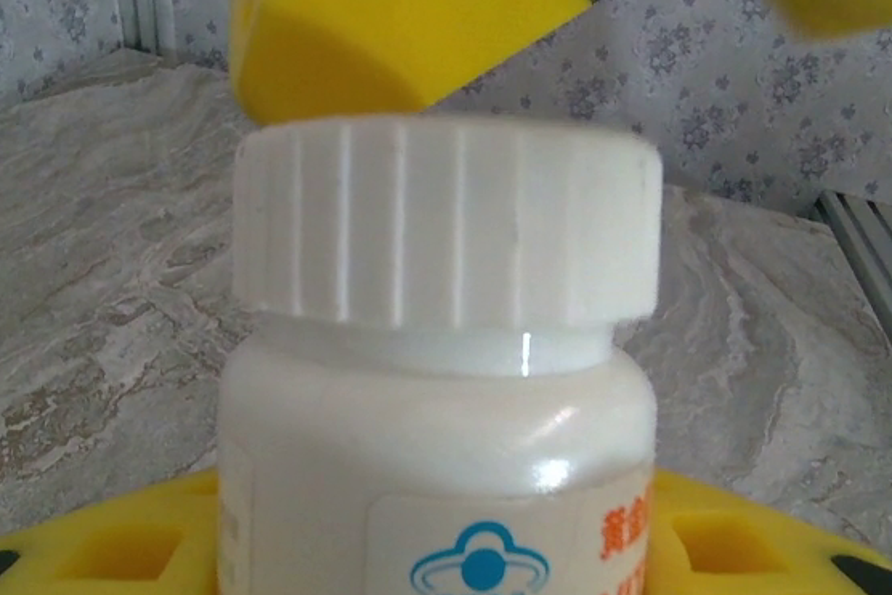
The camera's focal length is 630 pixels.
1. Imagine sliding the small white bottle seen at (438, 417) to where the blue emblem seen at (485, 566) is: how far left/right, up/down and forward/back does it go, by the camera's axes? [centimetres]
0.3 to the right, 1.1 down and 0.0 forward
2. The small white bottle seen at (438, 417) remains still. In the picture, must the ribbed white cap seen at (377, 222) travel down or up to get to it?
down
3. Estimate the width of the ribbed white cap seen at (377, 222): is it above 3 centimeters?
No.
